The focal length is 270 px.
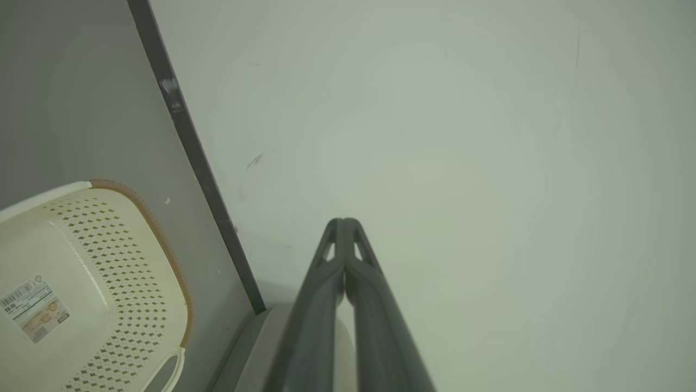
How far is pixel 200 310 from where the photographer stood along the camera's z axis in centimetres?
63.2

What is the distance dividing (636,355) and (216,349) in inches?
46.23

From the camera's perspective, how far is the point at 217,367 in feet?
2.165

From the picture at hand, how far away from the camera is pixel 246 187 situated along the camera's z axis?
2.188 feet

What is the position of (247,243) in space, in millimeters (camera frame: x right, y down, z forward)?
(-282, 150, 749)

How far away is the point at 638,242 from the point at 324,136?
2.436ft

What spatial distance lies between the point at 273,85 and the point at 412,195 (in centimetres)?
38.4

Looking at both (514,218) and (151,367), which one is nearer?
(151,367)

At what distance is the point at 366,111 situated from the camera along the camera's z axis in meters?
0.547

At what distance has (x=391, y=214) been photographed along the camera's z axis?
2.106 feet

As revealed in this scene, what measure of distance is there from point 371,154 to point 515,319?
2.018 ft

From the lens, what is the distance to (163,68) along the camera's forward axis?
0.556 metres

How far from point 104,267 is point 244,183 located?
0.322 m

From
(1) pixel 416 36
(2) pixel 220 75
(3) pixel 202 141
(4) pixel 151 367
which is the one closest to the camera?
(4) pixel 151 367

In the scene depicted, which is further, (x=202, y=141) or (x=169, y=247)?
(x=202, y=141)

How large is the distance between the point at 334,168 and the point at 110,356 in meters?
0.502

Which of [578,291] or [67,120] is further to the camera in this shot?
[578,291]

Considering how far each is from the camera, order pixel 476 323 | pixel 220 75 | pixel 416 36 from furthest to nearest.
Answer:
pixel 476 323
pixel 220 75
pixel 416 36

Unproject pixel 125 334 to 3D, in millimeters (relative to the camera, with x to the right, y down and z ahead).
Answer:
(-357, 230, 410)

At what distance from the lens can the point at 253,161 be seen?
2.078ft

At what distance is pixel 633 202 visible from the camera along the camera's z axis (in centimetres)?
53.2

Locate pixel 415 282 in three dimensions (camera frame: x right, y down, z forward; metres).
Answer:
(0.180, 0.250, 0.721)

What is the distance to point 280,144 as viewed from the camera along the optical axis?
1.980 ft
